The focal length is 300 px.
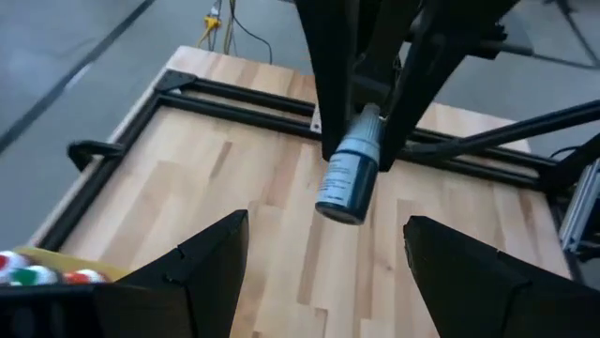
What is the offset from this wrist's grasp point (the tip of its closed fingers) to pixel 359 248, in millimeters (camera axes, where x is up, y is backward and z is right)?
(-93, -337, 74)

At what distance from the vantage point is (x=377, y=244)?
454mm

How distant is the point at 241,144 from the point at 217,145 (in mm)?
40

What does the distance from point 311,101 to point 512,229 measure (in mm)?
418

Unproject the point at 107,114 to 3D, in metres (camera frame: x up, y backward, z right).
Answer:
(0.312, -1.631, -1.058)

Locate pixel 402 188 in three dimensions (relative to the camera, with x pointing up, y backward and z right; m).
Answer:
(-0.028, -0.518, 0.171)

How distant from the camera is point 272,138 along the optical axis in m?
0.55

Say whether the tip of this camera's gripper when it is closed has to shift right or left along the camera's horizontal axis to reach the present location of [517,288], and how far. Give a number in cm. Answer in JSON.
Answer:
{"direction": "right", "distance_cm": 3.2}

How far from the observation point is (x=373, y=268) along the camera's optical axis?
0.43 m

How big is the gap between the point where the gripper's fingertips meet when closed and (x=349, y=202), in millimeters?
12

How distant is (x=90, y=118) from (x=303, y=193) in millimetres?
1617

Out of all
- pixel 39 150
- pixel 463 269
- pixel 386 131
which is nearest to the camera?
pixel 463 269

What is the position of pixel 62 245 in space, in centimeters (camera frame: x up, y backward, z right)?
(-9.8, -39.8, -31.9)

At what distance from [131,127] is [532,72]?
2693 millimetres

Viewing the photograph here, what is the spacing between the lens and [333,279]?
0.42 metres

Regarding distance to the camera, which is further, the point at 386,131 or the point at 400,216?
the point at 400,216

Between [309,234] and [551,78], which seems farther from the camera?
[551,78]

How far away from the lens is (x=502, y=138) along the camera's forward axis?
0.47m

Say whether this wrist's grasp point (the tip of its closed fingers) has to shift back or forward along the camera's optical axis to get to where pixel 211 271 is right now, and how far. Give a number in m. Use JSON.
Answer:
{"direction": "back", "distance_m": 0.039}

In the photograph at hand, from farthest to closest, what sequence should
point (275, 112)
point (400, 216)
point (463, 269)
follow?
point (275, 112) > point (400, 216) > point (463, 269)

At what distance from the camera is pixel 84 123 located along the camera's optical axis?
157.7cm

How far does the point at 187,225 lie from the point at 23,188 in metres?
1.40

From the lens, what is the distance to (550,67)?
2.29 meters

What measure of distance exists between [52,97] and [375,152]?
2.13m

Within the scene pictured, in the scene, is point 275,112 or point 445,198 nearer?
point 445,198

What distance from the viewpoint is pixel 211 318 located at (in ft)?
0.23

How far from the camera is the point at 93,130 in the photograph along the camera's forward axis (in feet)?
5.10
